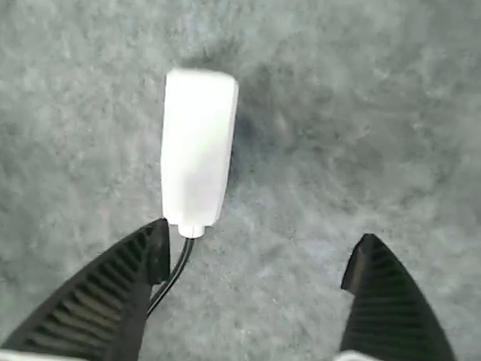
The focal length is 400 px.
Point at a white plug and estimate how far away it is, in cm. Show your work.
Pixel: (200, 106)
Edge pixels: (192, 238), (203, 70)
Span in pixels = sqrt((203 - 192)^2 + (238 - 70)^2) = 168 px
Physical span: about 5.6 cm
Depth = focal length * physical span / span in pixels = 400 * 5.6 / 168 = 13.3 cm
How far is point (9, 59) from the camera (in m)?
0.15
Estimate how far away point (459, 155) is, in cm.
14.6
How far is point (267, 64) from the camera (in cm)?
14.5
